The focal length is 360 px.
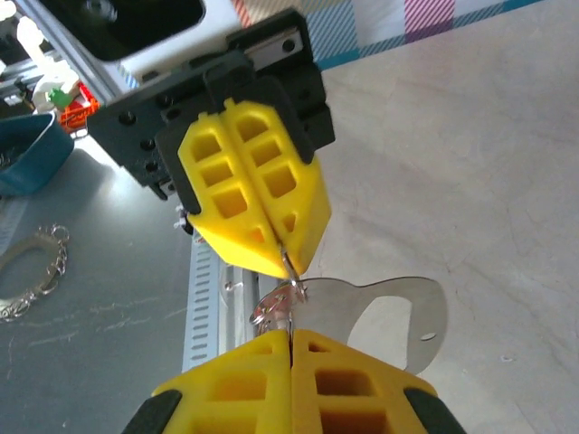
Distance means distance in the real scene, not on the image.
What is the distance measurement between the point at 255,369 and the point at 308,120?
132 mm

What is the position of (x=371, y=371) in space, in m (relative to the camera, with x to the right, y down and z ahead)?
(0.017, 0.030, 0.069)

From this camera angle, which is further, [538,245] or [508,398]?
[538,245]

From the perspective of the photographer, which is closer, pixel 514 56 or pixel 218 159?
pixel 218 159

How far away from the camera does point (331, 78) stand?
60.6 cm

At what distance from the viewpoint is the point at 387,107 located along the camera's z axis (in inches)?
20.59

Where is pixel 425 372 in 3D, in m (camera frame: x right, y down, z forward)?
(0.121, 0.133, 0.304)

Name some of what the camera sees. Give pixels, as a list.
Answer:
- keyring (298, 287)

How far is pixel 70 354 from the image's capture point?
16.37 inches

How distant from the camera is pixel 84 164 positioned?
660 mm

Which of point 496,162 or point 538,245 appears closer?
point 538,245

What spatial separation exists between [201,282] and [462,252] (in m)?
0.293

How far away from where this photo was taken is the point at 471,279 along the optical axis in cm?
34.2

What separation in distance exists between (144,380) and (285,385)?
1.213 feet

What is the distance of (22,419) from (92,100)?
63.6 centimetres

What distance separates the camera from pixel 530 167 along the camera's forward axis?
397mm

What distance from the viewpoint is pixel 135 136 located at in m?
0.148

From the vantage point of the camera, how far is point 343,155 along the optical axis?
0.488 meters
